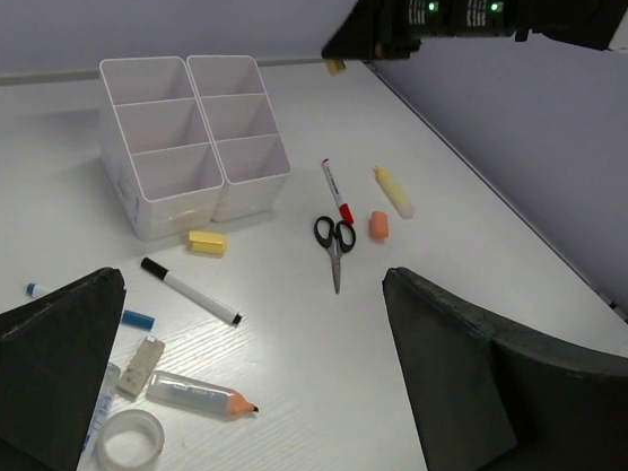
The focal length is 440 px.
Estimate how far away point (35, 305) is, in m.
0.107
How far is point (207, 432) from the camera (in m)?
0.388
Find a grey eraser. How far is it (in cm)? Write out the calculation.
Pixel: (140, 365)
Opposite edges: (125, 393), (157, 338)
Size in pixels = sqrt((157 - 125)**2 + (393 - 338)**2) = 64 px
Real size ~ 5.5 cm
Distance from the camera = focal length * real size / size in pixels = 440 * 5.5 / 64 = 37.8 cm
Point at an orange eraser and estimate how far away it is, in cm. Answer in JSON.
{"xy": [378, 225], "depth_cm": 61.4}
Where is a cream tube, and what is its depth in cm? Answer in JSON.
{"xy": [394, 191], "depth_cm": 68.4}
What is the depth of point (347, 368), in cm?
47.2
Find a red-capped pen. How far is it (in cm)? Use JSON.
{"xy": [334, 190], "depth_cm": 64.8}
